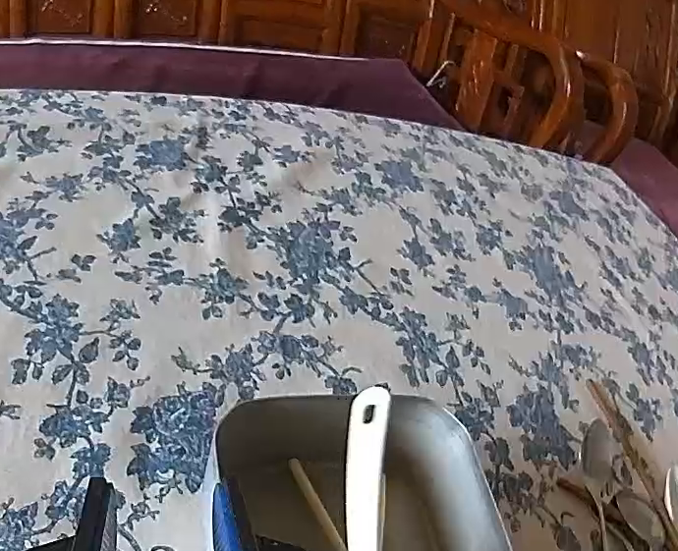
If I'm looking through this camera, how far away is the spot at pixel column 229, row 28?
About 1.202 metres.
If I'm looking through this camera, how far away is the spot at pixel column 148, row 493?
About 0.261 metres.
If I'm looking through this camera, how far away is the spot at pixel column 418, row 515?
About 0.293 metres.
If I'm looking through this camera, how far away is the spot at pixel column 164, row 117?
About 0.586 metres.
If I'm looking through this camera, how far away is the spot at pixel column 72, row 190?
About 0.443 metres.
